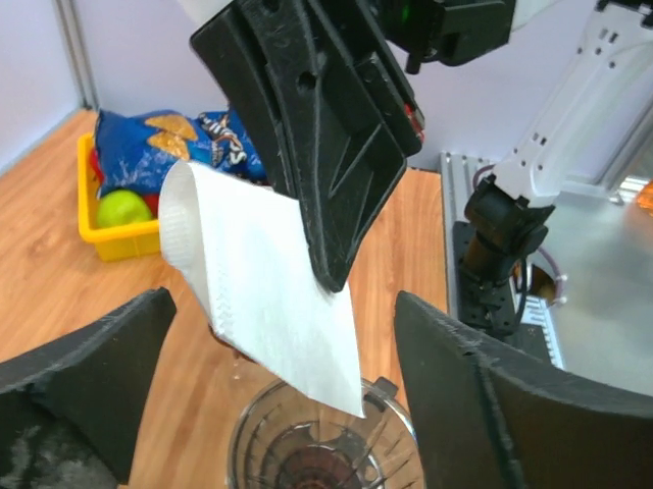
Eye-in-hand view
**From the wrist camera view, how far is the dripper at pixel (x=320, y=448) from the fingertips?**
6.8 inches

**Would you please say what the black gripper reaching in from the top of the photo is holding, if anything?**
A white paper filter

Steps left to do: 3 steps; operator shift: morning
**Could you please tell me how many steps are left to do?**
There are 3 steps left to do.

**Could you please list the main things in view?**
In view are robot arms and grippers, a white paper filter, a clear ribbed container, and a yellow basket with blue snack bags and a green round item on a wooden surface.

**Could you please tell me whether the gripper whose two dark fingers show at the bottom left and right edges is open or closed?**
The gripper is open, with its two fingers apart.

